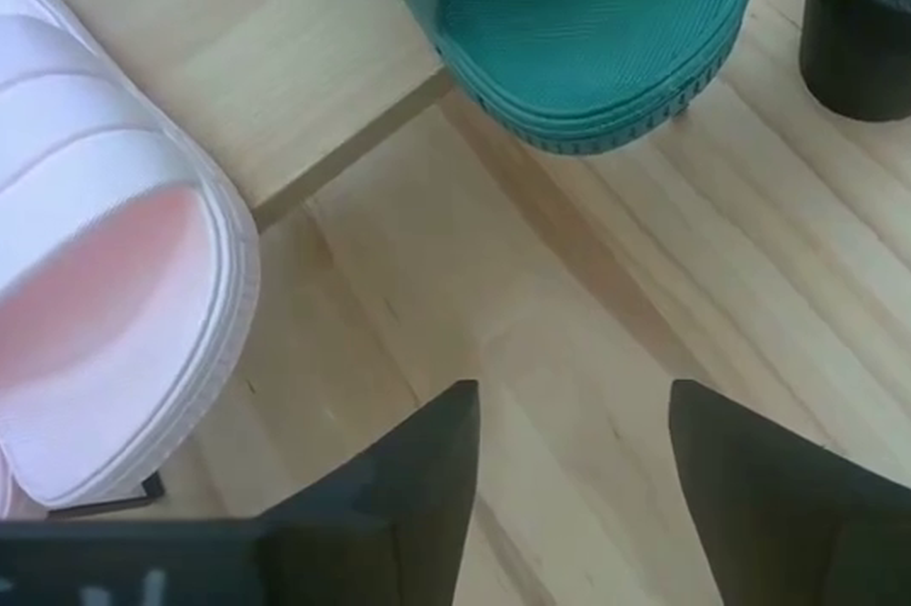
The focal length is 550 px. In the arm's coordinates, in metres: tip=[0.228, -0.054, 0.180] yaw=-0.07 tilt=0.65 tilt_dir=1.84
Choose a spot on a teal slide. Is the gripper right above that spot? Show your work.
Teal slide: at (581, 63)
Spot straight below the gripper: (638, 430)
Offset right in the picture ≈ -0.002 m
Offset up in the picture ≈ 0.093 m
Picture right, in the arm's axes = (cos(yaw), sin(yaw)) = (cos(-0.07), sin(-0.07)) = (0.998, -0.070)
Picture up, in the arm's axes = (-sin(yaw), cos(yaw)) = (0.070, 0.998)
Move = offset right * picture right + offset up * picture up = -0.002 * (0.998, -0.070) + 0.093 * (0.070, 0.998) = (0.005, 0.093) m
Goal = tip + move = (0.228, -0.054) + (0.005, 0.093) = (0.233, 0.039) m
Length of the move = sqrt(0.005^2 + 0.093^2) = 0.093 m
Lined up (within 0.02 m)? 0.093 >= 0.02, so no
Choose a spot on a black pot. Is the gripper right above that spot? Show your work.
Black pot: at (888, 58)
Spot straight below the gripper: (638, 430)
Offset right in the picture ≈ 0.121 m
Offset up in the picture ≈ 0.161 m
Picture right, in the arm's axes = (cos(yaw), sin(yaw)) = (cos(-0.07), sin(-0.07)) = (0.998, -0.070)
Picture up, in the arm's axes = (-sin(yaw), cos(yaw)) = (0.070, 0.998)
Move = offset right * picture right + offset up * picture up = 0.121 * (0.998, -0.070) + 0.161 * (0.070, 0.998) = (0.132, 0.152) m
Goal = tip + move = (0.228, -0.054) + (0.132, 0.152) = (0.360, 0.098) m
Length of the move = sqrt(0.132^2 + 0.152^2) = 0.201 m
Lined up (within 0.02 m)? 0.201 >= 0.02, so no
